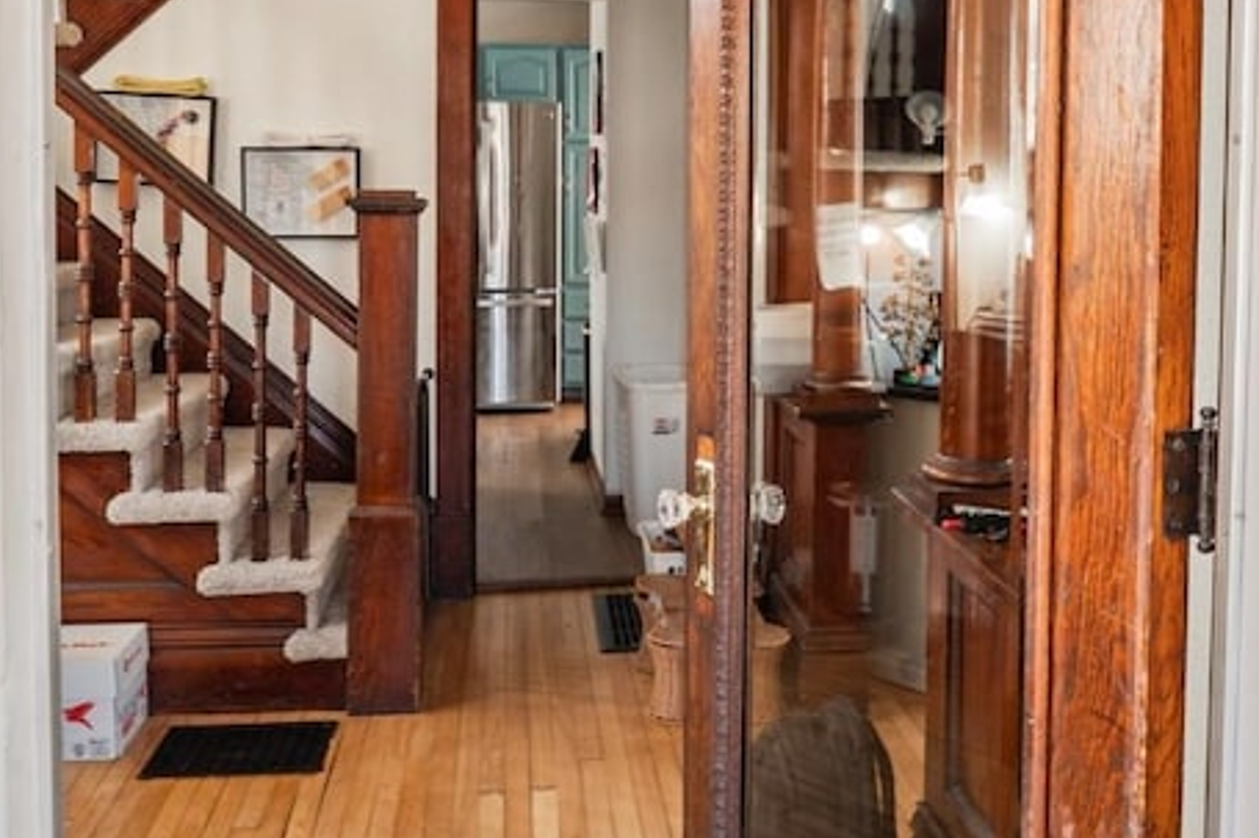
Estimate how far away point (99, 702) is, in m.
3.486
